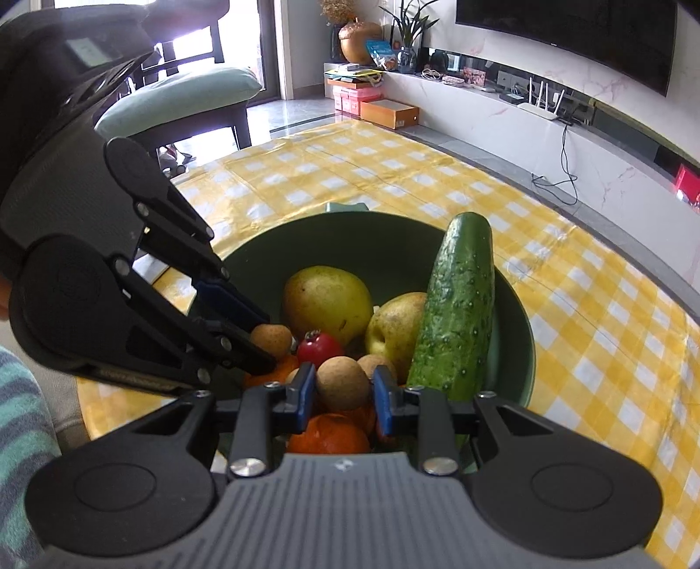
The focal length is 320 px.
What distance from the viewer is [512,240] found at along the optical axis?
1.159ft

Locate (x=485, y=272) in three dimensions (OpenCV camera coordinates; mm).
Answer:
(77, -12, 168)

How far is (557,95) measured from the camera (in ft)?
3.94

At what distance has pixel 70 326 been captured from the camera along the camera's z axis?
0.08m

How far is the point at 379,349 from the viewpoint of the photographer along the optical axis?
0.20 m

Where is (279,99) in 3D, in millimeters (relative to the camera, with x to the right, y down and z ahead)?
(-551, -1650, 2395)

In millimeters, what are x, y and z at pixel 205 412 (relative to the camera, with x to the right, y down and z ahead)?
(-37, 31, 78)

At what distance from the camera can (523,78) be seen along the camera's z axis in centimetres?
132.0

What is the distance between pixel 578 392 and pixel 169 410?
0.29 m

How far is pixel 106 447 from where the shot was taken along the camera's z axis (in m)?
0.05

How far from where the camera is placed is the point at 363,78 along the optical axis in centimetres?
175.5

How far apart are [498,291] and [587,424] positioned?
0.15 m

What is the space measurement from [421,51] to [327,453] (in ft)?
7.75

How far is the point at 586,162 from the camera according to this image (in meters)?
1.12

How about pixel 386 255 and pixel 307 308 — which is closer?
pixel 307 308

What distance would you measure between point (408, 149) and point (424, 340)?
461 millimetres

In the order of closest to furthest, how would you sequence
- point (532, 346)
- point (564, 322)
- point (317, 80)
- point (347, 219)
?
point (532, 346) < point (347, 219) < point (564, 322) < point (317, 80)

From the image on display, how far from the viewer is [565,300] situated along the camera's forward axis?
28.6cm

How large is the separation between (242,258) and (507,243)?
294 mm

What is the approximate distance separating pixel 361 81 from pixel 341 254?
6.665ft

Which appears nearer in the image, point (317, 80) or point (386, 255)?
point (386, 255)

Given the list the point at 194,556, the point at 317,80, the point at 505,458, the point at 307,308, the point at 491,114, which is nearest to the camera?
the point at 194,556

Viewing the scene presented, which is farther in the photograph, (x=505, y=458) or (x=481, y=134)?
(x=481, y=134)
